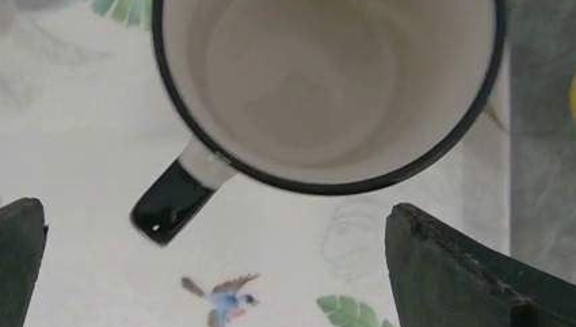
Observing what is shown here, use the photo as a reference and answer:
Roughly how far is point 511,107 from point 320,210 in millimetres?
90

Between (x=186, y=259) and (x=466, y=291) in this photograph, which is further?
(x=186, y=259)

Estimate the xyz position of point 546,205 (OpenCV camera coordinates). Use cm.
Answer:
(10.6, 1.7, 25.4)

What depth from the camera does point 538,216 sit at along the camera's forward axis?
0.832 feet

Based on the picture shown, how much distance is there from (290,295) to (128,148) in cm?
9.0

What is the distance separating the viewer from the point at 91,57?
0.237m

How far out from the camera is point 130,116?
23.8 cm

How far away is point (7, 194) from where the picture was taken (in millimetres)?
236

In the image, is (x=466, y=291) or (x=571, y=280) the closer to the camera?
(x=466, y=291)

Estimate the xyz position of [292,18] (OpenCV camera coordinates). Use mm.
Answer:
(1, -59, 239)

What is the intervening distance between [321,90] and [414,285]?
125 mm

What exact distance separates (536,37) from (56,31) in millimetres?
200

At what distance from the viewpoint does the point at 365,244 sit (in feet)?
0.804

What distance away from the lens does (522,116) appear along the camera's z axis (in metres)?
0.252

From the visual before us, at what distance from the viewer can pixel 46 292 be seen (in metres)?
0.238

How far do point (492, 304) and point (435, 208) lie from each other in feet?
0.521

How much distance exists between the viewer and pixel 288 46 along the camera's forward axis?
239mm

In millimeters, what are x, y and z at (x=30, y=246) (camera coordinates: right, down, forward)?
(-61, 20, 135)

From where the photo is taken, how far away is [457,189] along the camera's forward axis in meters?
0.246

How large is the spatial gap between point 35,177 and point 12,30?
62 millimetres
